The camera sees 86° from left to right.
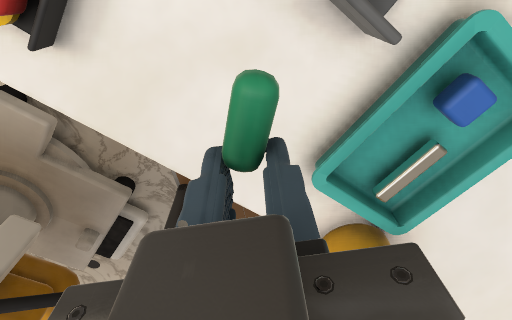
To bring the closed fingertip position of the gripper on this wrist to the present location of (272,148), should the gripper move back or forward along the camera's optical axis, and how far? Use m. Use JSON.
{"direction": "back", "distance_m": 0.019}

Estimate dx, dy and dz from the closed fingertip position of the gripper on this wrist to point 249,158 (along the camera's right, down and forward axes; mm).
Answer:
(1, -2, -24)

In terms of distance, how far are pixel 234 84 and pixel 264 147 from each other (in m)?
0.033

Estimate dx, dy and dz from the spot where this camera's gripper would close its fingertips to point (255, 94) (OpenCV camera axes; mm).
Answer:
(4, -29, -41)

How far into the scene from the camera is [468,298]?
45.2 cm

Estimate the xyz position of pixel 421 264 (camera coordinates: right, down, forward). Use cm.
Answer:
(3.9, 2.5, 6.5)

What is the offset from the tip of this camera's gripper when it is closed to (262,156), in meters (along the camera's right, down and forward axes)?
(0.008, -0.003, -0.020)

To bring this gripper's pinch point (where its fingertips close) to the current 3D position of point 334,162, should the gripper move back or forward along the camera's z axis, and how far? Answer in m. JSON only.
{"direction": "forward", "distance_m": 0.106}

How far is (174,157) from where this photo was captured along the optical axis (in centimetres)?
29.2

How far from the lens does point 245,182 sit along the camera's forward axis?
1.023 ft

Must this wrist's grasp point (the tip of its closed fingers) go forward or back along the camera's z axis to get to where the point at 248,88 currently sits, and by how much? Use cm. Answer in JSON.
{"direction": "back", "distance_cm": 4.2}

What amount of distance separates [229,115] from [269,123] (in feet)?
0.062

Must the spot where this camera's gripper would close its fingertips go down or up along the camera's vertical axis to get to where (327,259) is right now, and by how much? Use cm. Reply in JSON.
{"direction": "down", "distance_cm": 2.4}

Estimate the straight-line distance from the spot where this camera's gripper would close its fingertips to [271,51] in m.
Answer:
0.125

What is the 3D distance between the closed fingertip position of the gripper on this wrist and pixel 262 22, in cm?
13.2

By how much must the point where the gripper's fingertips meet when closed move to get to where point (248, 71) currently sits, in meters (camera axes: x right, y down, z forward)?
(0.001, -0.040, -0.037)

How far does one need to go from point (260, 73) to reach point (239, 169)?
4.7 centimetres

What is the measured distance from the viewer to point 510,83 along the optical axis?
0.251m

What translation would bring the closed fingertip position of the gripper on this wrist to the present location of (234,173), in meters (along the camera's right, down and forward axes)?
(-0.019, 0.013, 0.147)

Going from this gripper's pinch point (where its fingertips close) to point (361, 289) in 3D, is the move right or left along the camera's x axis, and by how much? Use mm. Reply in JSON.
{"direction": "right", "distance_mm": 28}
